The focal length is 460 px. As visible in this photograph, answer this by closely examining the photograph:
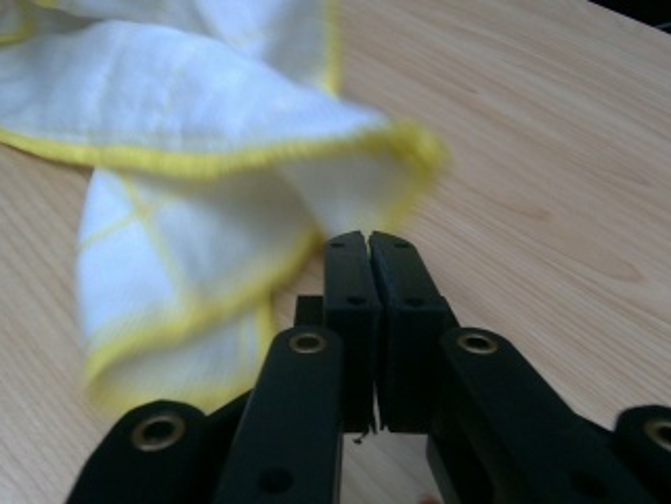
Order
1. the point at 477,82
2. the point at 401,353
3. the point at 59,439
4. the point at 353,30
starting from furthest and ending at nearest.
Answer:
the point at 353,30
the point at 477,82
the point at 59,439
the point at 401,353

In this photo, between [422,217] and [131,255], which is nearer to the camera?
[131,255]

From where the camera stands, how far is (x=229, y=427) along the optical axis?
6.5cm

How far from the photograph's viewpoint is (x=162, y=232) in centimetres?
16.4

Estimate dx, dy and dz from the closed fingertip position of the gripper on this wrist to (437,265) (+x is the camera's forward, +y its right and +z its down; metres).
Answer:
(0.064, 0.034, -0.001)

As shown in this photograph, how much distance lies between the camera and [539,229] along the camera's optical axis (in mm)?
196

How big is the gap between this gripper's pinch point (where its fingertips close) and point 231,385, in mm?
47

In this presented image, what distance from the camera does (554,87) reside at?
0.273 m

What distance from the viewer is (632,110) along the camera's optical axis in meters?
0.267

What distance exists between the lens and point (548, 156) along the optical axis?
229 millimetres

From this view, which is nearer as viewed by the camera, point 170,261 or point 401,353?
point 401,353

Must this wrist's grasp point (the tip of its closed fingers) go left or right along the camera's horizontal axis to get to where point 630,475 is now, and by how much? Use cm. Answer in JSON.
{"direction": "right", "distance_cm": 2.6}

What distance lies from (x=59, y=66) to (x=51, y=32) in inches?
1.34

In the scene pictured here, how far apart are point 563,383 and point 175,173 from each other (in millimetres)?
155

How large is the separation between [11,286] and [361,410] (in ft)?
0.438

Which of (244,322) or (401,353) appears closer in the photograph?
(401,353)

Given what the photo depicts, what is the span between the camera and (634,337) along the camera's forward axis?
0.168 meters

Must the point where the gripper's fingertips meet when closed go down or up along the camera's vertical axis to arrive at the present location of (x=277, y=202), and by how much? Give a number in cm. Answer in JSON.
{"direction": "up", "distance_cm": 2.5}

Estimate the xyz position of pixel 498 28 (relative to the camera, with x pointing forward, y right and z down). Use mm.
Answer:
(314, 111, -153)

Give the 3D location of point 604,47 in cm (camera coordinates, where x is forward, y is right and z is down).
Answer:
(31.4, 18.3, -13.9)

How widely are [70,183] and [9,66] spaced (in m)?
0.091

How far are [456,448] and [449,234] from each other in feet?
0.413

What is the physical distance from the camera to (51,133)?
190 millimetres

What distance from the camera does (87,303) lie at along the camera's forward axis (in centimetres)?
14.0

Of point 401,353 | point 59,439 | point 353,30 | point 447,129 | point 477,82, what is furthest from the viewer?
point 353,30

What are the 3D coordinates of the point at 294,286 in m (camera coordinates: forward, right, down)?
(0.166, -0.015, 0.013)

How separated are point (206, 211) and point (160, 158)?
0.028 metres
